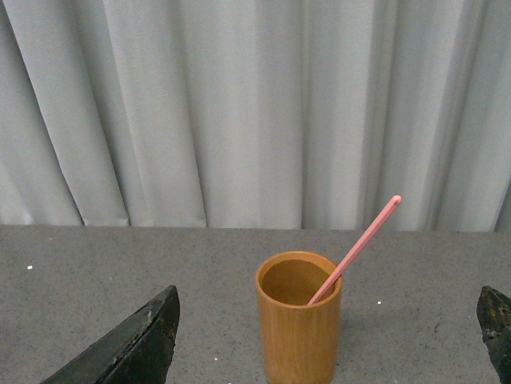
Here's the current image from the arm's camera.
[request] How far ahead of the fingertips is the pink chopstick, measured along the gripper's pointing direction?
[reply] roughly 190 mm
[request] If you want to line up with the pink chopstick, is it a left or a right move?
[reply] right
